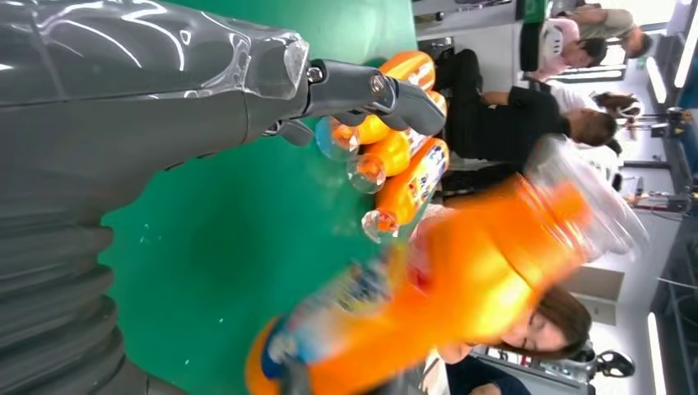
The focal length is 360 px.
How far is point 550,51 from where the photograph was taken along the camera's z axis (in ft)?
6.41
